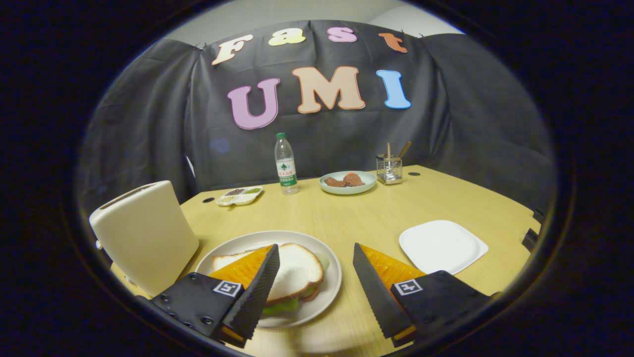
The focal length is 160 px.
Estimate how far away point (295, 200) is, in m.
0.523
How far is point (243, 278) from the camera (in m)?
0.081
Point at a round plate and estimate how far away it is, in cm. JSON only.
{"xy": [355, 191], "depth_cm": 50.6}
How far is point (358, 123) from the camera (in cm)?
79.1
